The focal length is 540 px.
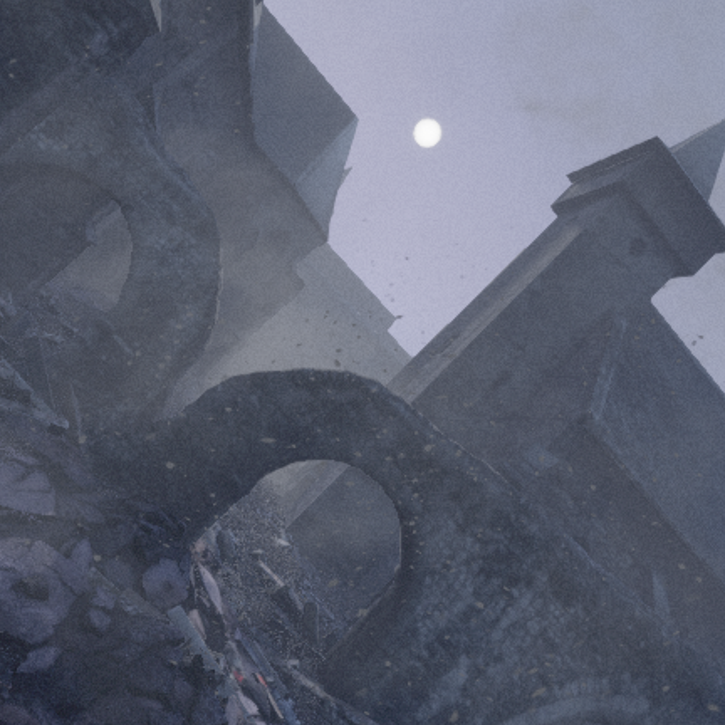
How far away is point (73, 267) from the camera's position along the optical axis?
52.7 feet

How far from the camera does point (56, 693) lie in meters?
4.40

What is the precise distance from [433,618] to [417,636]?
0.36 meters

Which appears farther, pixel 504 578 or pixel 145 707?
pixel 504 578

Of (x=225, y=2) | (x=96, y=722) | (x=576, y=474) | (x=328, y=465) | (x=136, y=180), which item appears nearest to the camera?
(x=96, y=722)

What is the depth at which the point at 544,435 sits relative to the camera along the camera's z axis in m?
13.3

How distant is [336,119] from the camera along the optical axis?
854 inches

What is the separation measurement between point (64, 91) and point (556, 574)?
963cm

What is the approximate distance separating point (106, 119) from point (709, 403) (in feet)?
62.0

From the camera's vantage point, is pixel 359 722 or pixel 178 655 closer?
pixel 178 655

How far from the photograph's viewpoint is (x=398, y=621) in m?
8.29

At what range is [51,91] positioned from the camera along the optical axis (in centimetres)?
618

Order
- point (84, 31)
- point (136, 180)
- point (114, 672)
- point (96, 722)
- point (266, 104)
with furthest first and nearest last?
1. point (266, 104)
2. point (136, 180)
3. point (84, 31)
4. point (114, 672)
5. point (96, 722)

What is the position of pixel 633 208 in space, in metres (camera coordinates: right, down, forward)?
(8.21, -4.67, 15.64)

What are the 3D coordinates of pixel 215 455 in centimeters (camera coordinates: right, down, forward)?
(-210, 131, 794)

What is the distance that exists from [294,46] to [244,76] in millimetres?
10319

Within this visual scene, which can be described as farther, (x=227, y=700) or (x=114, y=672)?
(x=227, y=700)

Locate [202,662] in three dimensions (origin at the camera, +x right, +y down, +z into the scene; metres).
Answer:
(-1.55, 2.90, 5.52)

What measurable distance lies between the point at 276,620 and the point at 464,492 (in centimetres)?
350

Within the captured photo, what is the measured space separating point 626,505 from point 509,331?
531 cm

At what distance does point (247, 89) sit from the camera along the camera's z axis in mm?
13682

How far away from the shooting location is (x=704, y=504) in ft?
48.8

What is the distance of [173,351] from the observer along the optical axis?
8849 mm
